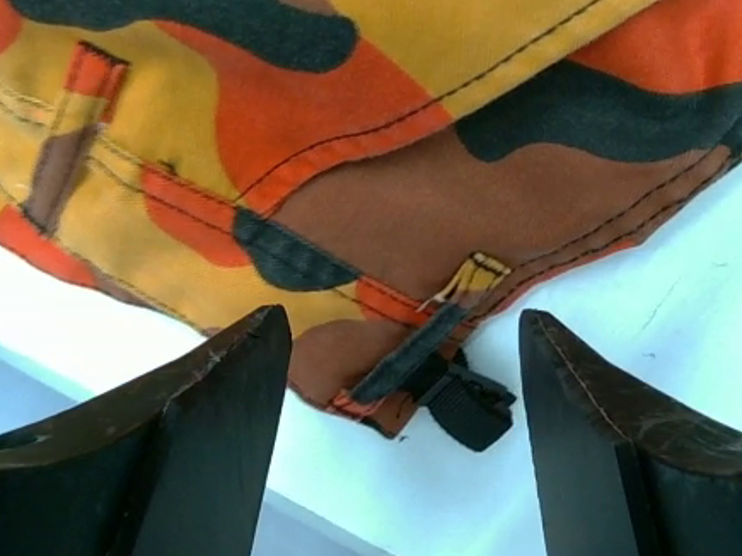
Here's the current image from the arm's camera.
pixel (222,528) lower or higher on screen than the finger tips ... lower
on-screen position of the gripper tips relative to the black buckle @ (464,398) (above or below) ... above
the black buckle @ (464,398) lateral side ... right
